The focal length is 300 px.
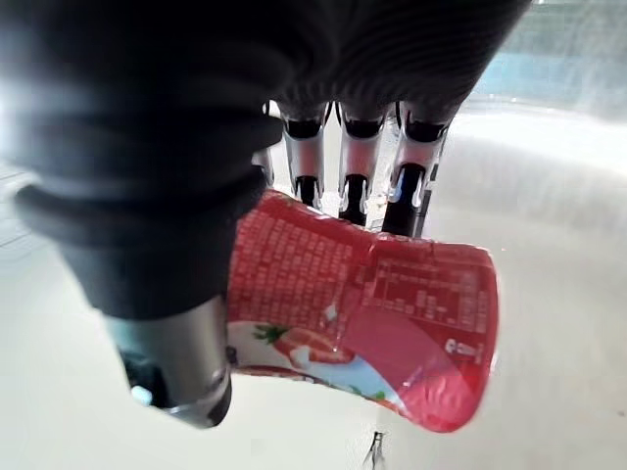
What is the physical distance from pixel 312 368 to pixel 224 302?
0.036 meters

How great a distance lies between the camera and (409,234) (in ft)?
0.479

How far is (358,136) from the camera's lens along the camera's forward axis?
13.8 cm

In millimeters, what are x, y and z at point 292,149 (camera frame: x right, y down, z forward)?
(-7, -49, 149)

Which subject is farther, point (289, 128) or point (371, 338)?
point (289, 128)

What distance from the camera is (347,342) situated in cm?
8.7

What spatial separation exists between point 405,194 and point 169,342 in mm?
119

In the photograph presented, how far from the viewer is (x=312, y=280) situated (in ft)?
0.304

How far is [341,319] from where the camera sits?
89 mm

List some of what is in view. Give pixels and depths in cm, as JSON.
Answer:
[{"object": "gum tub", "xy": [362, 293], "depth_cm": 9.2}]

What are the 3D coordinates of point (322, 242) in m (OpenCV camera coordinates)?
(0.006, -0.001, 0.099)

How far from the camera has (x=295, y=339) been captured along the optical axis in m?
0.089

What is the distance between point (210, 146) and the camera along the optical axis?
5.1cm

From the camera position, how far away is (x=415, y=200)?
0.144 meters

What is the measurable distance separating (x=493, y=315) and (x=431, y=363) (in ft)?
0.076

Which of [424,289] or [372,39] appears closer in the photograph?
[372,39]

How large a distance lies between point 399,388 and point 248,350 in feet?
0.152

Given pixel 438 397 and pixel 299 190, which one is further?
pixel 299 190
